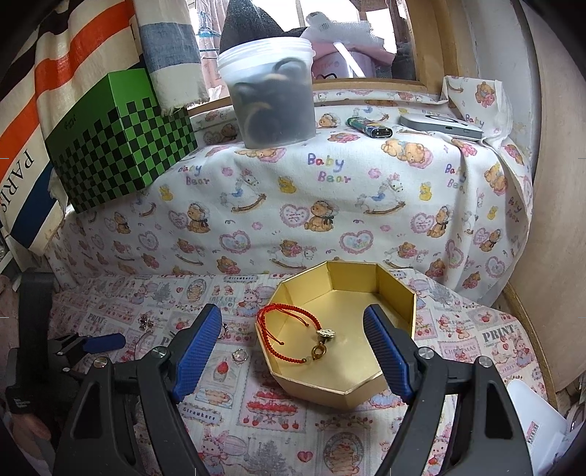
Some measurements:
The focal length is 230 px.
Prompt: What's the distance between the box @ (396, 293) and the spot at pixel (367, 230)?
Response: About 7.4 centimeters

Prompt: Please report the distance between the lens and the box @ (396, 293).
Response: About 17.5 centimeters

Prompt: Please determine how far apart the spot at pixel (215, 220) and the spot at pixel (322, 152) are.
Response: About 12.9 centimeters

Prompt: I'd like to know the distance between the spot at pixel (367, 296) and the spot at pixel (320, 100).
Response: About 23.7 centimeters

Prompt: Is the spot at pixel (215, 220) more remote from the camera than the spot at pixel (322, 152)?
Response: Yes

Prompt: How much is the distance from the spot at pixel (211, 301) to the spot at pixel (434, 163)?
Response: About 27.2 centimeters

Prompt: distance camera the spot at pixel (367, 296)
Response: About 20.9 centimeters

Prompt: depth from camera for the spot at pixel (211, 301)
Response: About 24.1 centimeters

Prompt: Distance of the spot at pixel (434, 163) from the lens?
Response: About 16.3 centimeters

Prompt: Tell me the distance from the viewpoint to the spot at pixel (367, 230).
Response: About 22.1 centimeters

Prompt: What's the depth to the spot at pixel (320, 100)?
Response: About 23.6 centimeters

